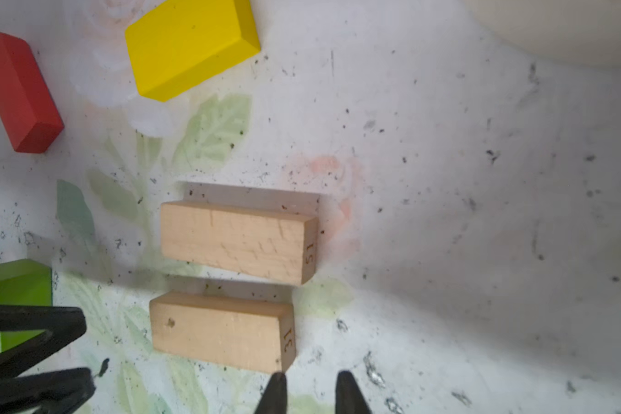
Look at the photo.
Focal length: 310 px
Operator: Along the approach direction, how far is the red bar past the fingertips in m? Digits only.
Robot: 0.129
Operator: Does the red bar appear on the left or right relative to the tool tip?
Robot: left
